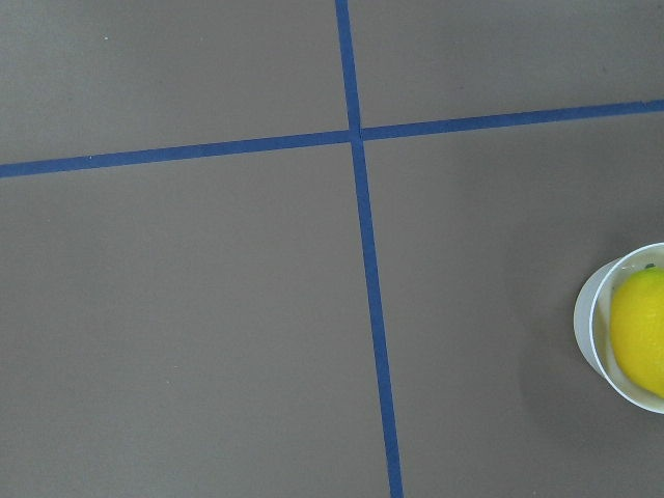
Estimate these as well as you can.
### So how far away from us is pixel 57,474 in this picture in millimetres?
362 millimetres

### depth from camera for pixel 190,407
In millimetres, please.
367 millimetres

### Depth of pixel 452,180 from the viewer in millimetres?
380 millimetres

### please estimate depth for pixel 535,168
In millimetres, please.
382 millimetres

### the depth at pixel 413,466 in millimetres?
370 millimetres

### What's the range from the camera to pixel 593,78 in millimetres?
386 millimetres

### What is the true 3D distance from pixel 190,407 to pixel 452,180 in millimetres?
268 millimetres

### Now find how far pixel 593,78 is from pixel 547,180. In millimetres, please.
92 millimetres

